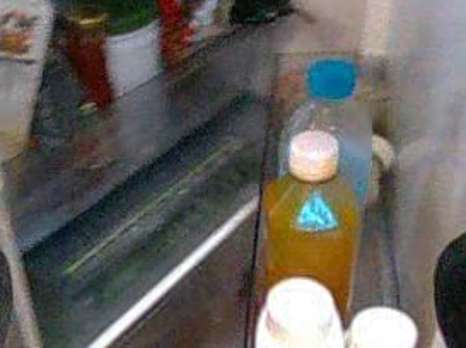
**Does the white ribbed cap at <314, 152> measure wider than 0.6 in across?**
yes

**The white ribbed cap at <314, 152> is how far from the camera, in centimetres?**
Looks like 42.2 cm.

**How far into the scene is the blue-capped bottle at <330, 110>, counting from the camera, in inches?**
18.3 in or so.

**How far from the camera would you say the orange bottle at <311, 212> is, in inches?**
16.9 in or so.

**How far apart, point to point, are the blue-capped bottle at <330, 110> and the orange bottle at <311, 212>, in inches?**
Roughly 3.2 in.

